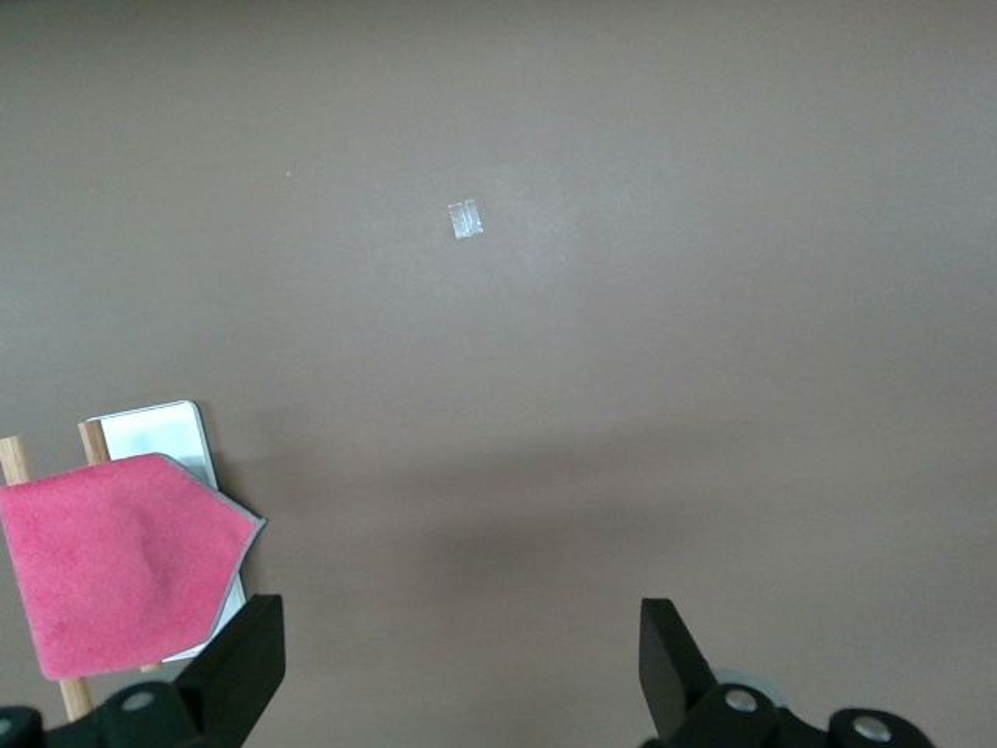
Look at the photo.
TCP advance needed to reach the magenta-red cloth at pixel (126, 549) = 11.2 in
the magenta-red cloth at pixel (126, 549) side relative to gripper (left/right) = left
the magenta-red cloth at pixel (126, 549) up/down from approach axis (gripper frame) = 3.6 in down
